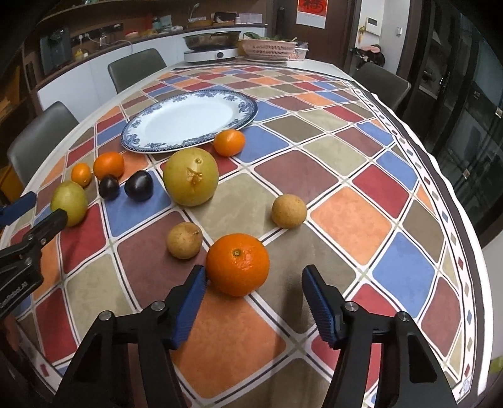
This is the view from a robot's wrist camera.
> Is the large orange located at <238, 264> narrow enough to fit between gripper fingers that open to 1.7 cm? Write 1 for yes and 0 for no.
0
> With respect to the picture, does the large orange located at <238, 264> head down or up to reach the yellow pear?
up
